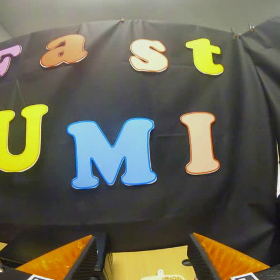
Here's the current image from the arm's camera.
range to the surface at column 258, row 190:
69.4 cm.
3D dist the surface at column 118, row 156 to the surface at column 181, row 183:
28.9 cm.
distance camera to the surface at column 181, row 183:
71.5 cm.
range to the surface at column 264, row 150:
70.8 cm.
